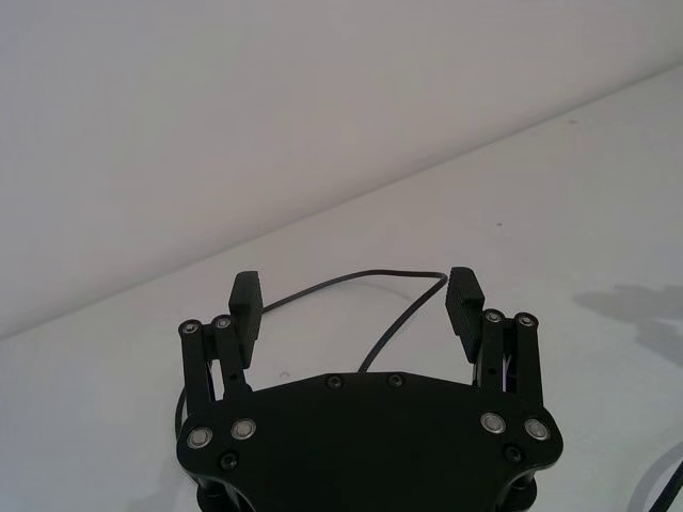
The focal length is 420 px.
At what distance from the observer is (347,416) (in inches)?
4.38

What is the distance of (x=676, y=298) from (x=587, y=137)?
0.361m

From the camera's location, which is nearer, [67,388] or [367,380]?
[367,380]

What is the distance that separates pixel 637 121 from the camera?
66.9 centimetres

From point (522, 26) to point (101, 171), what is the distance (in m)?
0.601

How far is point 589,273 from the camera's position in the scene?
42.5cm

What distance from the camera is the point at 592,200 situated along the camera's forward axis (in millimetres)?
526

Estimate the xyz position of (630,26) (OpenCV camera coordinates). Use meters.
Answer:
(0.498, -0.399, 0.716)

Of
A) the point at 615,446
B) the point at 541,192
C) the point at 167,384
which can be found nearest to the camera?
the point at 615,446

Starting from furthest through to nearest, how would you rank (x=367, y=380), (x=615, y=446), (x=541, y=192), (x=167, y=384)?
(x=541, y=192), (x=167, y=384), (x=615, y=446), (x=367, y=380)

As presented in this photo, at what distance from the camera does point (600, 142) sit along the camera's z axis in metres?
0.634

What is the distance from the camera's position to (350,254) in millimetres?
515

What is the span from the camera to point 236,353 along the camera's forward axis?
145mm

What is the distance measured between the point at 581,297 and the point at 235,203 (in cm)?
39.1

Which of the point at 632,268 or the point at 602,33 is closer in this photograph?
the point at 632,268

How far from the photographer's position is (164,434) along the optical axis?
360 millimetres

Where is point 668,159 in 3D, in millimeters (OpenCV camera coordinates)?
(443, -133, 561)

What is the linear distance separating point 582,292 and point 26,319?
1.904 feet

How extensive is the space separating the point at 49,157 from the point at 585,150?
2.262ft

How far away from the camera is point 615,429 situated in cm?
29.4

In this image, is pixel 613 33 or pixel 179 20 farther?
pixel 613 33

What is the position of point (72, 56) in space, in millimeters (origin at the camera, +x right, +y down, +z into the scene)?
(-255, -192, 395)

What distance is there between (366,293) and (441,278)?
0.083 m
